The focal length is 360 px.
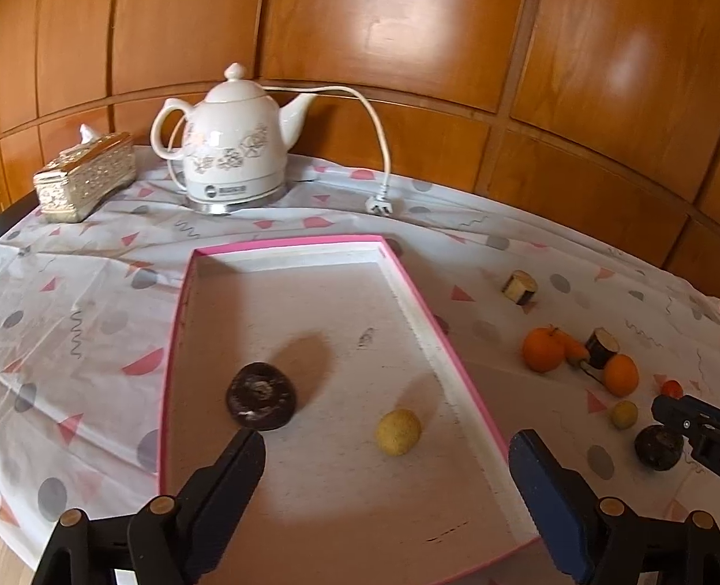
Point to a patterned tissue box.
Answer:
[85, 175]

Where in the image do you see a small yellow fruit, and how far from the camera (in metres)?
[399, 432], 0.189 metres

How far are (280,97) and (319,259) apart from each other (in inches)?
12.93

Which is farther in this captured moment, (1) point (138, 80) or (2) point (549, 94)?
(1) point (138, 80)

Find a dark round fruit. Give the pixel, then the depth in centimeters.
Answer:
(261, 397), 19.7 centimeters

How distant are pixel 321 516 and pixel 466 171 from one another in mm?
498

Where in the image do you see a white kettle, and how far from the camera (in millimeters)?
[233, 146], 395 millimeters

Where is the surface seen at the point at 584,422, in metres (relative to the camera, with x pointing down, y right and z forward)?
(0.103, 0.184, 0.235)

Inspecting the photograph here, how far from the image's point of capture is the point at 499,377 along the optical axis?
0.867 feet

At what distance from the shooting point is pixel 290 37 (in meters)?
0.441

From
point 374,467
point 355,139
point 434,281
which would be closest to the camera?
point 374,467

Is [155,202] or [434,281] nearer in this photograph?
[434,281]

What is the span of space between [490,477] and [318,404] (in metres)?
0.120

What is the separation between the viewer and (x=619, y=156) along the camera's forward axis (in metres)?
0.413

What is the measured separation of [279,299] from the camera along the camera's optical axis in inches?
11.95

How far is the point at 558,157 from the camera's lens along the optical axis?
0.452 meters

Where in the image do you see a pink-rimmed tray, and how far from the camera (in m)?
[435,330], 0.253 m

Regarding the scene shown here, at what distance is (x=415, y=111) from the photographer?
474 millimetres

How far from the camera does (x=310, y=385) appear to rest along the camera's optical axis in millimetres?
235

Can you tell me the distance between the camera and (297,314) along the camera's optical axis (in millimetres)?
291

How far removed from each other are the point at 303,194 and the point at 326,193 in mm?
34

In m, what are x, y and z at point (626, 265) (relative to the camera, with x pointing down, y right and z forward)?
(-0.060, 0.442, 0.471)
